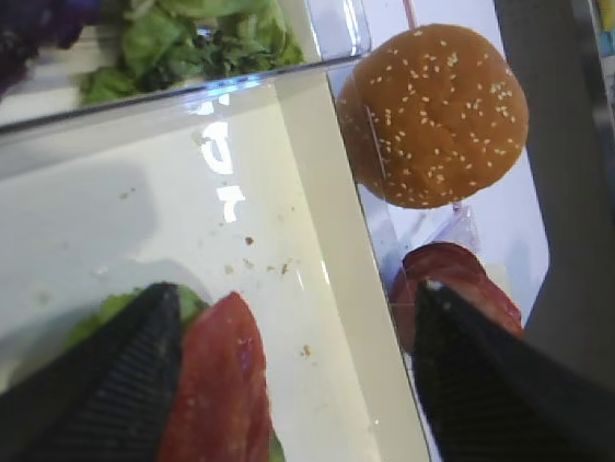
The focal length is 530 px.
Point [547, 25] sits deeper in the scene than point [48, 355], by 98.0cm.
From the viewpoint of this photo, point [195, 197] is 20.2cm away.
The actual distance between point [48, 355] and point [399, 72] is close to 18.6cm.
The camera is separated from point [187, 246] by 19.7cm.
The camera depth at point [278, 324] is 23.6cm.
